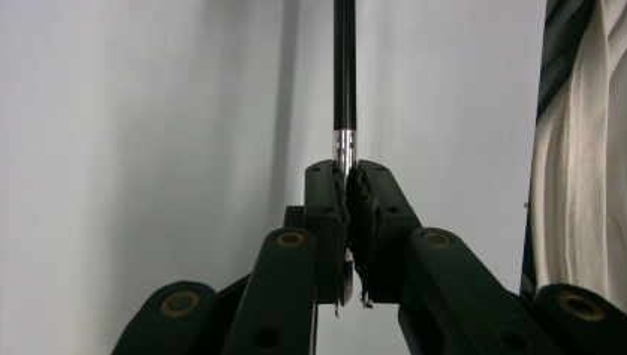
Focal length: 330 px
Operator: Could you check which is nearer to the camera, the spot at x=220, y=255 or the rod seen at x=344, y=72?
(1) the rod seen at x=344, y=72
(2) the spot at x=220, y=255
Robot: 1
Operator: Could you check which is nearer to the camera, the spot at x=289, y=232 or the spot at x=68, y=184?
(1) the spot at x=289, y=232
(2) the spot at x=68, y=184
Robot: 1
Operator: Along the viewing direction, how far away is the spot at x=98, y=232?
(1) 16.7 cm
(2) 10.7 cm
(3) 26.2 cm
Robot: 1
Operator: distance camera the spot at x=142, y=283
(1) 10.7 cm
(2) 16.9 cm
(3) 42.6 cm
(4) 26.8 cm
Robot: 2
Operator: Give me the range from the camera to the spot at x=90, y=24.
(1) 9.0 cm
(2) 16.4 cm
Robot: 2
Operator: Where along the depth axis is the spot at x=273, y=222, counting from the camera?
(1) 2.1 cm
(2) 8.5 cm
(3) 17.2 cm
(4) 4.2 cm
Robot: 3
